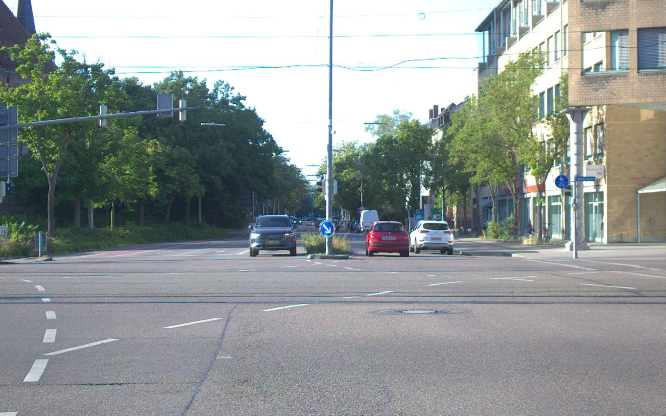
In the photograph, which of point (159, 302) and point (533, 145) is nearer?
point (159, 302)

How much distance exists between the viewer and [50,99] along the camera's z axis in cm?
6800

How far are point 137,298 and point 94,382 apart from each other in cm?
1020

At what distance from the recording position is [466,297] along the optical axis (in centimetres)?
2023

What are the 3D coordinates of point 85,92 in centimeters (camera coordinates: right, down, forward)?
(-1402, -632, 6784)

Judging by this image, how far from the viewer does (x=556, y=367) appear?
10.8 meters

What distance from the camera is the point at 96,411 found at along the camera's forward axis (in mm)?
8741

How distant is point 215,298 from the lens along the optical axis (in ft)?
65.4

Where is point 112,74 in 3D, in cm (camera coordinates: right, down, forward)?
(-1264, -745, 6877)

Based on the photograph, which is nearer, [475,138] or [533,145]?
[533,145]

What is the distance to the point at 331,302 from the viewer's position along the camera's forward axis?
19073 mm

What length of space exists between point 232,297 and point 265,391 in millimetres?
10638

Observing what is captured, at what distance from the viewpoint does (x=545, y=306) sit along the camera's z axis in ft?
60.8

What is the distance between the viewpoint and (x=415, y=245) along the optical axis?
4805 centimetres

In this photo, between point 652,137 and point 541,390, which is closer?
point 541,390

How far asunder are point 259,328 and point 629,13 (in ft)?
148

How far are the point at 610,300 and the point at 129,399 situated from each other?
474 inches

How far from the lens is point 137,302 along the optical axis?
19187mm

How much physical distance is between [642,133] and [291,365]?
5818 cm

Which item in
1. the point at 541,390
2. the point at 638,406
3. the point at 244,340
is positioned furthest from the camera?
the point at 244,340

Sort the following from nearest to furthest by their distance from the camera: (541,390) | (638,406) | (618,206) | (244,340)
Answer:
(638,406), (541,390), (244,340), (618,206)

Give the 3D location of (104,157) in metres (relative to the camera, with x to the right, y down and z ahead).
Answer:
(-14.66, -2.97, 77.05)

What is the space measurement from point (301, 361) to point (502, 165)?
66.5 metres
